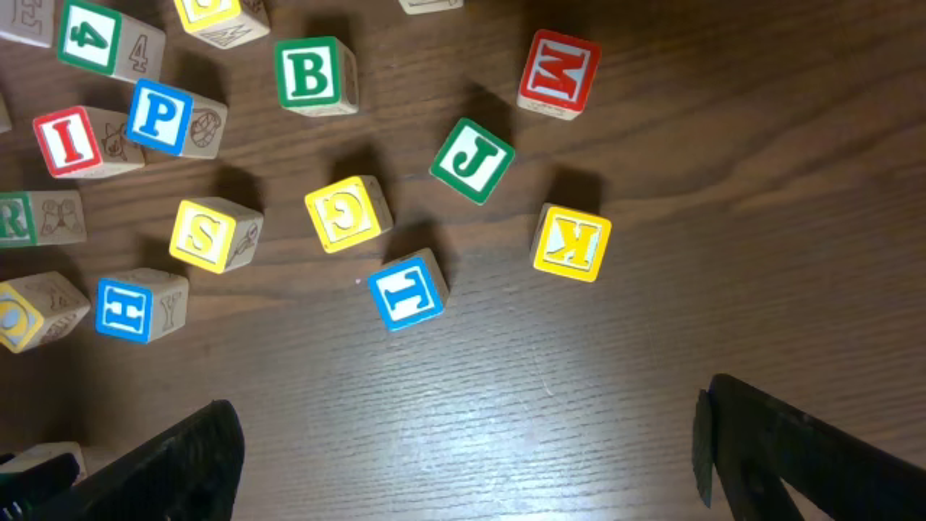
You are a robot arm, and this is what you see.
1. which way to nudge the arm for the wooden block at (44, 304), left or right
Left
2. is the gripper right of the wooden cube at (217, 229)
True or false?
True
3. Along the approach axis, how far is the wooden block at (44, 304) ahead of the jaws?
5.7 inches
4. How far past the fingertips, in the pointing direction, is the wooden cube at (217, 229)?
5.7 inches
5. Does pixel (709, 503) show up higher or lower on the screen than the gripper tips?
Lower
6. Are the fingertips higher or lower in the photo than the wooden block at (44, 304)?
Lower
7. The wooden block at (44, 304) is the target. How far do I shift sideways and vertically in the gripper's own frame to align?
8.9 inches left and 2.2 inches down
